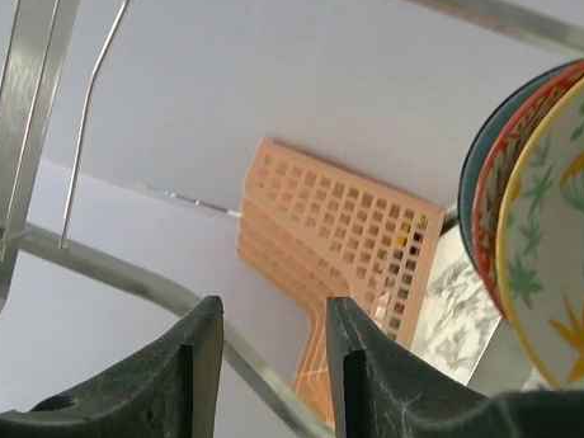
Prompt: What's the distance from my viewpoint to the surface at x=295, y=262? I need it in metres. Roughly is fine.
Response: 0.79 m.

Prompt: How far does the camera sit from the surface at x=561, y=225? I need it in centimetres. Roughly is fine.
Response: 17 cm.

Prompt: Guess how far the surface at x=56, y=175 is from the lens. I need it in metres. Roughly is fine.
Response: 1.01 m.

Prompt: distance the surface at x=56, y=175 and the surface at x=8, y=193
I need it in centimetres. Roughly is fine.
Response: 80 cm.

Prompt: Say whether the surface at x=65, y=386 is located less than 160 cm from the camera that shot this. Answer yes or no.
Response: Yes.

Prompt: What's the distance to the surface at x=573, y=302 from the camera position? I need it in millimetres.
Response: 165 mm.

